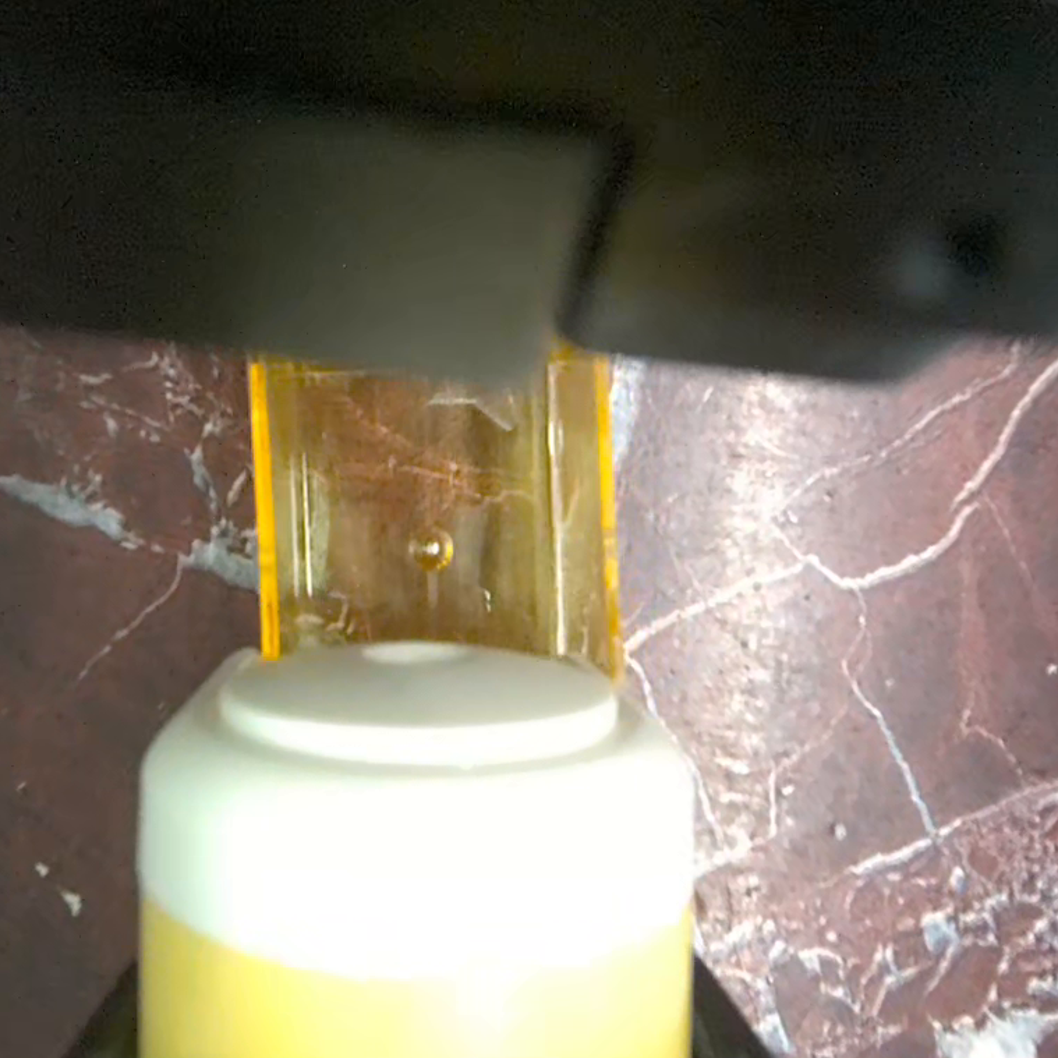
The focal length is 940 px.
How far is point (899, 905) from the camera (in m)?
0.147
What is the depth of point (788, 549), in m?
0.148
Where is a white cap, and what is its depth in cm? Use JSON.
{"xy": [406, 810], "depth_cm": 6.4}
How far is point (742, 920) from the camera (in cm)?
14.7
